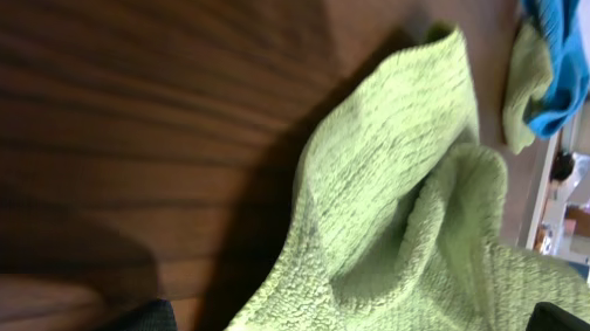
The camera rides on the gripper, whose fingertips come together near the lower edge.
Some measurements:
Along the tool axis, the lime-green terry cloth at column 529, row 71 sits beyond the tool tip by 333 millimeters.
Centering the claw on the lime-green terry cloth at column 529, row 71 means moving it 188 millimeters to the right and 6 millimeters up.
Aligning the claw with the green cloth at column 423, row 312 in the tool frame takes 46 millimeters to the right and 94 millimeters down.
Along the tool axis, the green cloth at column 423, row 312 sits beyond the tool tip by 98 millimeters.
